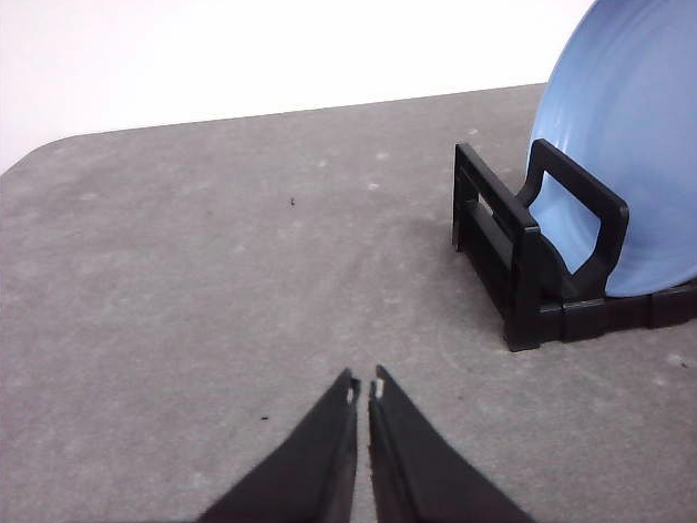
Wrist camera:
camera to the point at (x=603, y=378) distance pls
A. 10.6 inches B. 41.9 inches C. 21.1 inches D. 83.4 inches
A.

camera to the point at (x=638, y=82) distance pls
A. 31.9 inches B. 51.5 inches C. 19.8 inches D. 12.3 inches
D.

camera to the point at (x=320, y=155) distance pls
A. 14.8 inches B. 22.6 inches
B.

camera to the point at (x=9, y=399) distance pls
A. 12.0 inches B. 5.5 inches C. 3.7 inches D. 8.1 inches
A.

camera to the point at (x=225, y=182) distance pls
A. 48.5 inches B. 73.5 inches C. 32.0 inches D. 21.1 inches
D.

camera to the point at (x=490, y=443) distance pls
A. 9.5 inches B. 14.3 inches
A.

